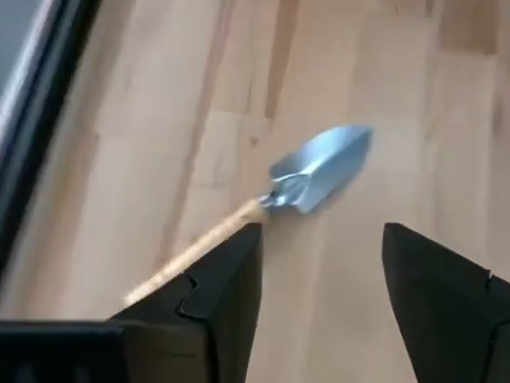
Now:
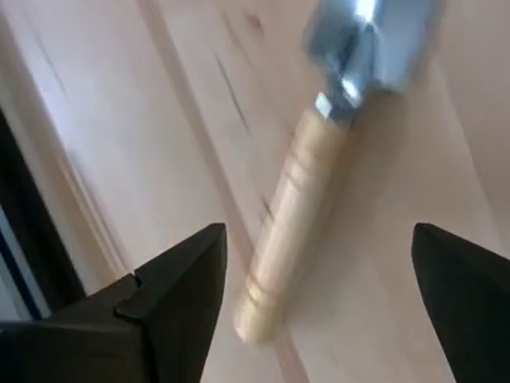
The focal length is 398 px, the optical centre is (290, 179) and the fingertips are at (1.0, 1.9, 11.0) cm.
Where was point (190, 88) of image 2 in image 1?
[197, 152]
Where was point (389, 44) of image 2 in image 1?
[311, 191]
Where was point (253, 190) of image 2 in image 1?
[194, 225]
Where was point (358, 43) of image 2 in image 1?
[297, 181]
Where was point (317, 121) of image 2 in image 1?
[255, 207]
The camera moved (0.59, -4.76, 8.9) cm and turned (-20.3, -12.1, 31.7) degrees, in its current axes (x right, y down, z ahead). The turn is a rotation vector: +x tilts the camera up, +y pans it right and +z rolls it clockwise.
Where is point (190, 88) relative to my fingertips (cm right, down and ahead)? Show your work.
In image 1: (197, 152)
Lens distortion: small
Corrected for the turn = (197, 152) rotated by (20.3, 12.1, -31.7) degrees = (236, 45)
Shift in x = 236 - 190 = 46 px
Pixels from centre = 236 - 290 = -54 px
Depth = (focal length × move right - pixels from centre × move ahead) / shift = (398 × 0.59 - (-54) × 8.9) / 46 = (234.82 - (-480.6)) / 46 = 715.42 / 46 = 15.6 cm
Right of the camera = (x - centre x) × depth / focal length = (190 - 290) × 15.6 / 398 = -3.9 cm
Down from the camera = (y - centre y) × depth / focal length = (88 - 179) × 15.6 / 398 = -3.6 cm
From the fingertips = (right, down, depth) - fingertips = (-3.9, -3.6, 15.6) - (1.0, 1.9, 11.0) = (-4.9, -5.5, 4.6) cm
Would the fingertips close on that exact spot? no
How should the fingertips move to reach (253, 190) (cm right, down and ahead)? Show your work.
In image 1: (194, 225)
Lens distortion: small
Corrected for the turn = (194, 225) rotated by (20.3, 12.1, -31.7) degrees = (276, 110)
Shift in y = 110 - 190 = -80 px
Pixels from centre = 110 - 179 = -69 px
Depth = (focal length × move down - pixels from centre × move ahead) / shift = (398 × (-4.76) - (-69) × 8.9) / (-80) = (-1894.48 - (-614.1)) / (-80) = -1280.38 / (-80) = 16.0 cm
Right of the camera = (x - centre x) × depth / focal length = (253 - 290) × 16.0 / 398 = -1.5 cm
Down from the camera = (y - centre y) × depth / focal length = (190 - 179) × 16.0 / 398 = 0.4 cm
From the fingertips = (right, down, depth) - fingertips = (-1.5, 0.4, 16.0) - (1.0, 1.9, 11.0) = (-2.5, -1.5, 5.0) cm
Would the fingertips close on that exact spot? no
